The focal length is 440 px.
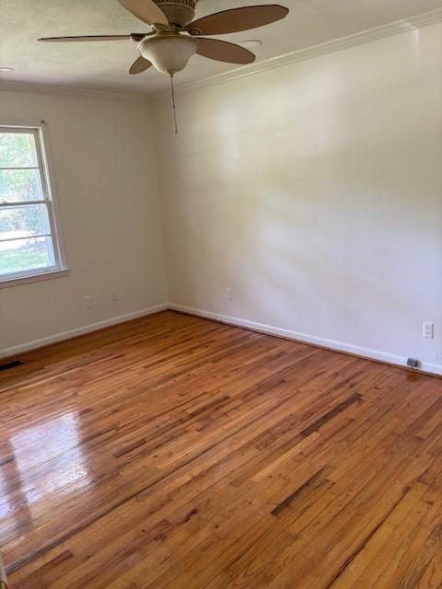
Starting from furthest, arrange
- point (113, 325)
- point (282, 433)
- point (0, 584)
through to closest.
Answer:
point (113, 325)
point (282, 433)
point (0, 584)

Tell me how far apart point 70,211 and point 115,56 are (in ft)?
5.75

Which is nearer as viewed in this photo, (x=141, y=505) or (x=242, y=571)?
(x=242, y=571)

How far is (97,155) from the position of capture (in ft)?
15.7

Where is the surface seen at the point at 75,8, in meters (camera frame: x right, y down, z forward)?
(-0.80, -1.57, 2.45)

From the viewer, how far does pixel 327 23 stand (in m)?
2.98

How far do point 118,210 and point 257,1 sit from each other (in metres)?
2.92

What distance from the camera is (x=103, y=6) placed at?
2.45 metres

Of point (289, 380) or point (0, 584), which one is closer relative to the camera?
point (0, 584)

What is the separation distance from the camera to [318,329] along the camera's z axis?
4090mm

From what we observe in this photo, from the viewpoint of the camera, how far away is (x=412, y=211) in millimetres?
3260

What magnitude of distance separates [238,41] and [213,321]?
2822 mm

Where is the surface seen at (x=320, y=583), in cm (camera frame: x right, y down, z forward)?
(38, 110, 170)

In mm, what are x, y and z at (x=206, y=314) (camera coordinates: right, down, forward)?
(-167, 231, 5188)

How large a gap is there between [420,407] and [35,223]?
3816 mm

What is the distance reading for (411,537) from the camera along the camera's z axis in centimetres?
189

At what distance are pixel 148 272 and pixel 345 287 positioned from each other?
2562mm

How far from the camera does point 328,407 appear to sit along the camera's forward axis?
299cm

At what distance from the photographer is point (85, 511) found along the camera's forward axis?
85.4 inches

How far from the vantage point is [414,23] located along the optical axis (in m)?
3.00

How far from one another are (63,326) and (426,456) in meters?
3.68

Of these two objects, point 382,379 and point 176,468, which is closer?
point 176,468

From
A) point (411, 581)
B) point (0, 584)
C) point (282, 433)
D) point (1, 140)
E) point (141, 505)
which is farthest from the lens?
point (1, 140)
